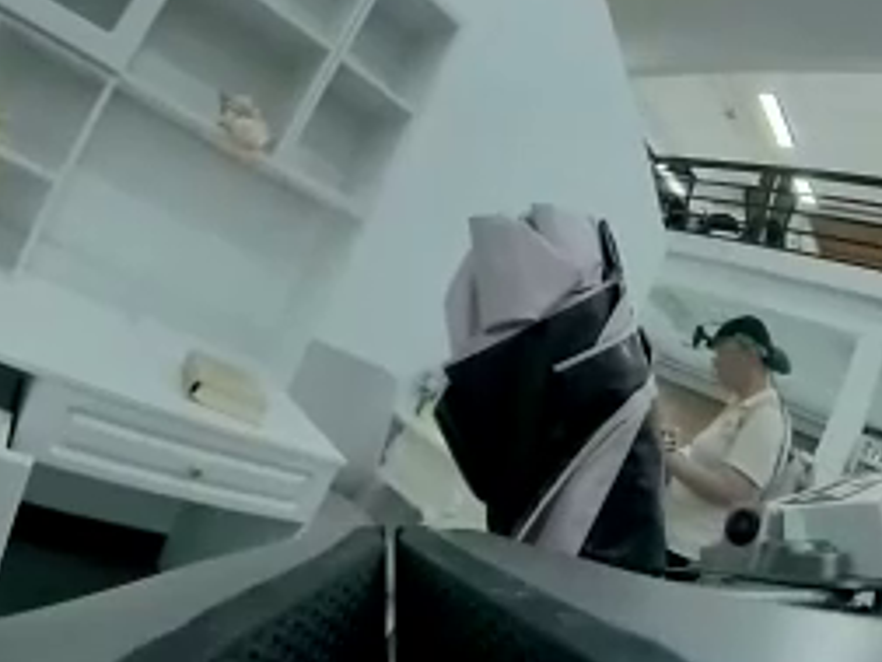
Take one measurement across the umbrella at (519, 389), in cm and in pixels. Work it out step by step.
Real span ≈ 7.7 cm
Edges: (438, 393), (655, 384)
Span in pixels = √((655 - 438)² + (393 - 384)²) = 217 px
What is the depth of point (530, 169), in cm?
210.2
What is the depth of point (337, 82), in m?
1.47
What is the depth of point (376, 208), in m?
1.48
